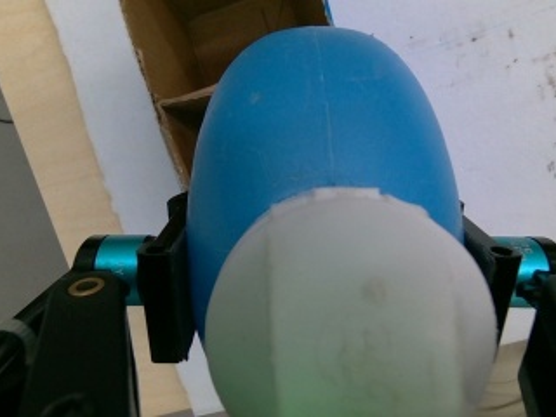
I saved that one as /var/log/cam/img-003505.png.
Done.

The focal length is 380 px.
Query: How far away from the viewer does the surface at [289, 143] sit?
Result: roughly 0.077 m
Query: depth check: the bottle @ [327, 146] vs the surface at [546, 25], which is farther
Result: the surface at [546, 25]
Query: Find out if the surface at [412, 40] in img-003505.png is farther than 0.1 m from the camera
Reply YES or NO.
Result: YES
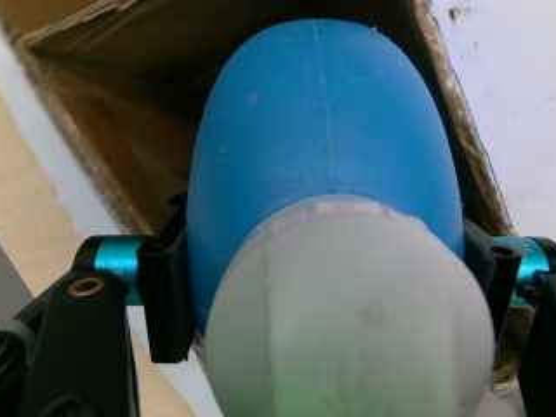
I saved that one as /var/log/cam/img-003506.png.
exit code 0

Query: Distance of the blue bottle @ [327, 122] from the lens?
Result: roughly 0.078 m
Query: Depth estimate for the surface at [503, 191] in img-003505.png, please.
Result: roughly 0.361 m
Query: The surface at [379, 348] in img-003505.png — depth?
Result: roughly 0.052 m
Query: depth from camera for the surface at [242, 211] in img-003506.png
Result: roughly 0.078 m
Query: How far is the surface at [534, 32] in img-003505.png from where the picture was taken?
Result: roughly 0.337 m
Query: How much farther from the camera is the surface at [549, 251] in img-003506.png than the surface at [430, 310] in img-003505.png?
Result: 0.035 m
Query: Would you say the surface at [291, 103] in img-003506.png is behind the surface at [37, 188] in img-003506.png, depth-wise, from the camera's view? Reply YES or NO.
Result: NO
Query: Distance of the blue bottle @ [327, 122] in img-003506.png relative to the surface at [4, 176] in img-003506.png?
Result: roughly 0.309 m
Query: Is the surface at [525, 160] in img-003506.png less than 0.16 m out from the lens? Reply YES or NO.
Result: NO
